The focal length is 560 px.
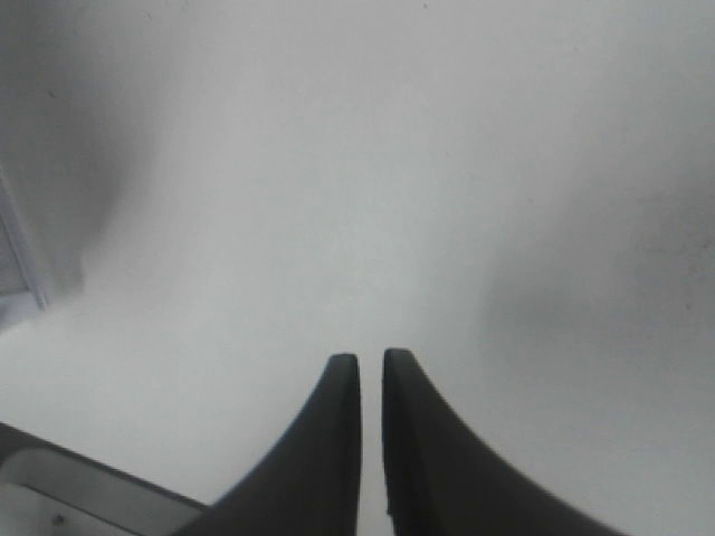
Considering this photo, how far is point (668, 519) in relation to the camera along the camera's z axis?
0.189 m

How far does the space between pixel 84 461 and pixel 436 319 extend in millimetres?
181

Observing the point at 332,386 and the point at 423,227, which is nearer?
the point at 332,386

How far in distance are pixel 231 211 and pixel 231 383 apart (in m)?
0.073

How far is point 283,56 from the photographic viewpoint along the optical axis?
0.717ft

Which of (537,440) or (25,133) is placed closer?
(537,440)

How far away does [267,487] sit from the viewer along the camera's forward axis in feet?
0.225

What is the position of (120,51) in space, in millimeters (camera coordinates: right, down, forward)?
(-104, -85, 245)

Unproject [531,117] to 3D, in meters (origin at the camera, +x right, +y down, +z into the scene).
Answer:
(0.060, -0.045, 0.195)

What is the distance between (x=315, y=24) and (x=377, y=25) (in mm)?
24

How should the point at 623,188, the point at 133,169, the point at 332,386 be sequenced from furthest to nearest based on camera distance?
the point at 133,169 > the point at 623,188 > the point at 332,386

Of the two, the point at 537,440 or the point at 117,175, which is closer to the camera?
the point at 537,440

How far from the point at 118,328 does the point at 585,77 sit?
0.708 feet

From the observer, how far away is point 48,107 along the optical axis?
25.7 centimetres

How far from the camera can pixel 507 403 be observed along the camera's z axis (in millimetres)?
205

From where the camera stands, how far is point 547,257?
195 millimetres

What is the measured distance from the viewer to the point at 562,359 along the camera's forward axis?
19.8 centimetres

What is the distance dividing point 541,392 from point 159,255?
166 mm

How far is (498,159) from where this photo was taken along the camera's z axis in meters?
0.198

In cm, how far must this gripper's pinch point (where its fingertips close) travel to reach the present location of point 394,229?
9.7

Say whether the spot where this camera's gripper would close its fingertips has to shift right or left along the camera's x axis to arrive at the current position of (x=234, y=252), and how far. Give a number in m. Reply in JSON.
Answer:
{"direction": "left", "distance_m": 0.052}

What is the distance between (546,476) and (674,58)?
14.9 cm

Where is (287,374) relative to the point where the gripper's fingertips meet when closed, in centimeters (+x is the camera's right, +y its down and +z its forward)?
(-2.9, 2.1, 10.9)

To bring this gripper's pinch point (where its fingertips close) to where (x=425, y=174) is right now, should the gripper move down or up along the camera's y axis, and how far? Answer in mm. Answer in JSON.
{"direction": "up", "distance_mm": 58}

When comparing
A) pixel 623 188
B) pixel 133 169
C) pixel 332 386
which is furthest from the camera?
pixel 133 169

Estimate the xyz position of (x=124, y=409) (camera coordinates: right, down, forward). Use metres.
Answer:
(-0.105, 0.073, 0.253)

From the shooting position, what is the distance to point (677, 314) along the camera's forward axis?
185mm
